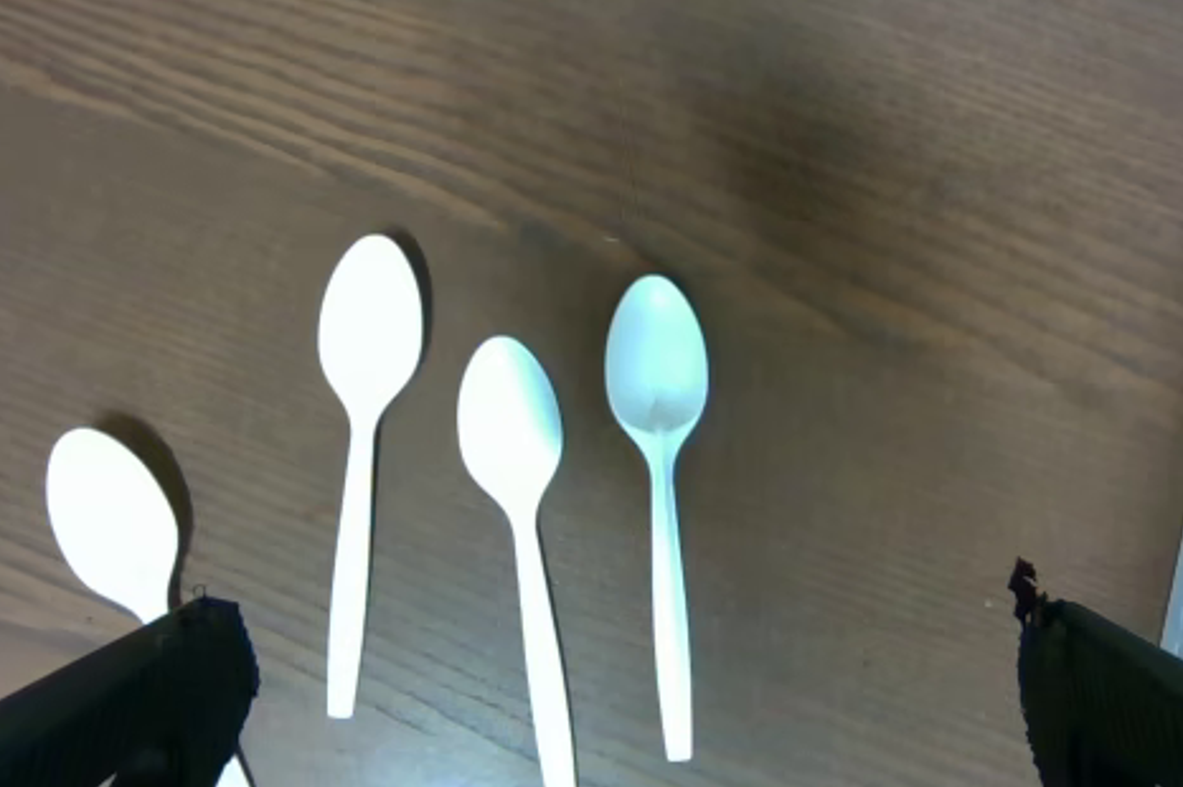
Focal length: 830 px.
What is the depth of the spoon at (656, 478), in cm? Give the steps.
True size ≈ 13.9 cm
Opposite edges: (656, 275), (656, 668)
Apparent size = 668 − 275 = 393 px
Distance from the camera = focal length × true size ÷ apparent size = 830 × 13.9 ÷ 393 = 29.4 cm
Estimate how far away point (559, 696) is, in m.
0.28
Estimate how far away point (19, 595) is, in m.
0.28
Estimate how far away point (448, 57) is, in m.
0.34
